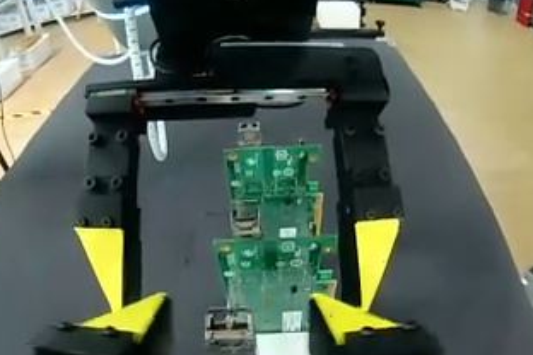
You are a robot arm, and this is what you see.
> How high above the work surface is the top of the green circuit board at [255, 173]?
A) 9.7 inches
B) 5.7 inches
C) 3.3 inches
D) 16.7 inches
B) 5.7 inches
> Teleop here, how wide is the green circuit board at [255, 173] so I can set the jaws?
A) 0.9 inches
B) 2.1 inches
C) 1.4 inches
B) 2.1 inches
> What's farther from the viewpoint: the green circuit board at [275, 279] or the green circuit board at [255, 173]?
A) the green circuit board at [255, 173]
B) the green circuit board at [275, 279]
A) the green circuit board at [255, 173]
